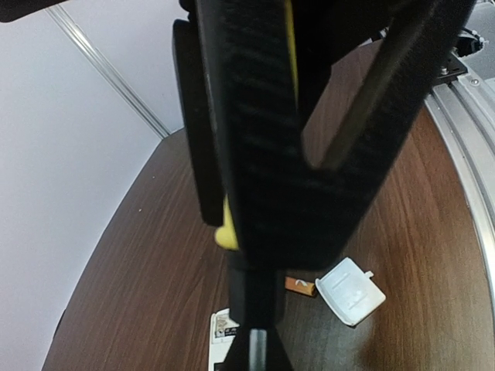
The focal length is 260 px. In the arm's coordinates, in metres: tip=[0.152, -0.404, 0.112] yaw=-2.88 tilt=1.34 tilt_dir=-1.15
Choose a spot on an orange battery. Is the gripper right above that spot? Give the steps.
Orange battery: pixel (299, 286)
Going straight down, the gripper lands at: (334, 364)
Offset right in the image ≈ -0.017 m
Offset up in the image ≈ 0.067 m
Image right, in the arm's axes = (cos(yaw), sin(yaw)) = (cos(-2.88), sin(-2.88)) = (-0.966, -0.259)
Image up, in the arm's axes = (-sin(yaw), cos(yaw)) = (0.259, -0.966)
Move = offset right * image right + offset up * image up = -0.017 * (-0.966, -0.259) + 0.067 * (0.259, -0.966) = (0.034, -0.060) m
Target = tip + move = (0.152, -0.404) + (0.034, -0.060) = (0.186, -0.464) m
Length of the move = sqrt(0.034^2 + (-0.060)^2) = 0.069 m
Lined up (within 0.02 m)? 0.069 >= 0.02, so no
